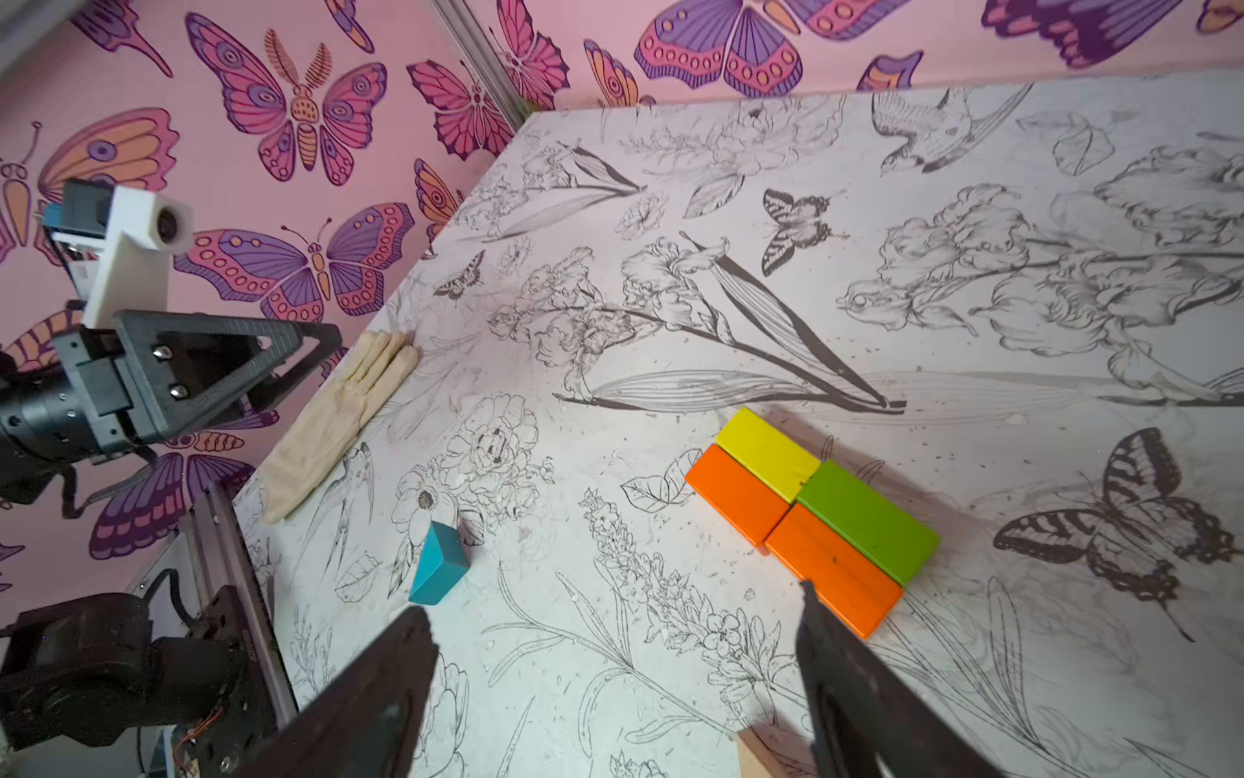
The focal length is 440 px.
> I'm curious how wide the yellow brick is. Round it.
It measures about 1 inch.
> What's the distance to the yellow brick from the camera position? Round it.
10 inches from the camera.
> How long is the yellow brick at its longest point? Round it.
About 2 inches.
